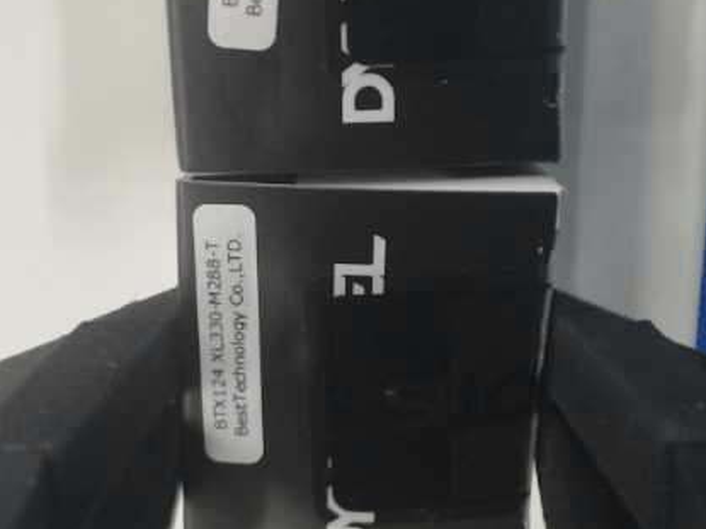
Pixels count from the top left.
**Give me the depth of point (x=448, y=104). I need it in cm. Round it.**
The distance from the camera to point (x=448, y=104) is 13 cm.

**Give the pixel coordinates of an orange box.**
I can't answer that: there isn't an orange box in the photo.

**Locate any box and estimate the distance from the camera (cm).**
(x=368, y=414), 14 cm

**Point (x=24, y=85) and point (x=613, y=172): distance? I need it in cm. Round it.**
Measured point to point, point (x=24, y=85) and point (x=613, y=172) are 10 cm apart.

